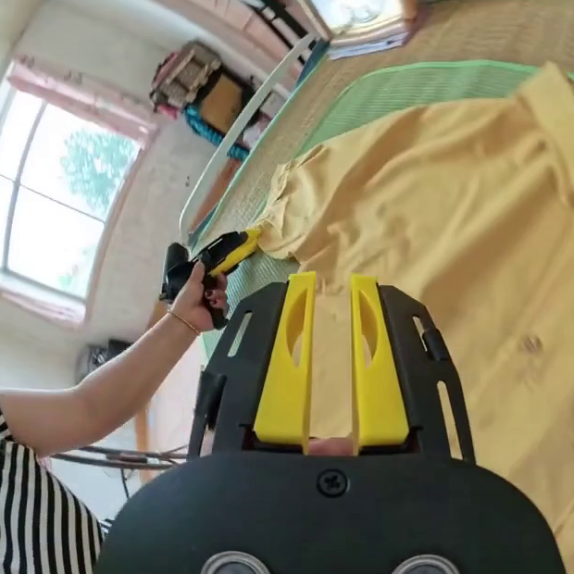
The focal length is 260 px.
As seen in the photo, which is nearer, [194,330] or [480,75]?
[480,75]

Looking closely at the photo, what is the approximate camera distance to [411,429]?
57 mm

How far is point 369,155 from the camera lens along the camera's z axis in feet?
0.985

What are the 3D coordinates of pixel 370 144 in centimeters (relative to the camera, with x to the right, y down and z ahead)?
(10.4, -18.6, 29.6)

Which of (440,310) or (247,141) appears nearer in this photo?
(440,310)

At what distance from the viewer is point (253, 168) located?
656 millimetres

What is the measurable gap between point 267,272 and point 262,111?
1.688m

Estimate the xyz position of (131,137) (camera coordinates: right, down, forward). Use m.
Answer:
(-1.455, -1.306, 1.905)

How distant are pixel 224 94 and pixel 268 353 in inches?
83.19

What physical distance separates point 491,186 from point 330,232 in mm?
203

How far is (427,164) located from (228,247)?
323mm

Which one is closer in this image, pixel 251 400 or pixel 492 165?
pixel 251 400

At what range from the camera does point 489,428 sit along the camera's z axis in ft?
0.442

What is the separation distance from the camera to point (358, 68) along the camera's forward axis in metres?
0.434

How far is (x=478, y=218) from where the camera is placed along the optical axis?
180 millimetres

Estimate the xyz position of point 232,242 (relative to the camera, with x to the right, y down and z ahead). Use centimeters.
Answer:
(-9.2, -7.5, 43.2)

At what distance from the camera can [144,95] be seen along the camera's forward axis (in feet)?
5.782

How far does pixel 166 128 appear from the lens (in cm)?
200.3

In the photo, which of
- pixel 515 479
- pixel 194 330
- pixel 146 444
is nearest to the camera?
pixel 515 479

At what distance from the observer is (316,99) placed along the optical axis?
0.524 meters

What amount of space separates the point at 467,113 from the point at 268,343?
0.304m

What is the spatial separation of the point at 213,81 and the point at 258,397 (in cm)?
211.1

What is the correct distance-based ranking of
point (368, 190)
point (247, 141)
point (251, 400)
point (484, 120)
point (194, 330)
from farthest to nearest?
point (247, 141) → point (194, 330) → point (368, 190) → point (484, 120) → point (251, 400)
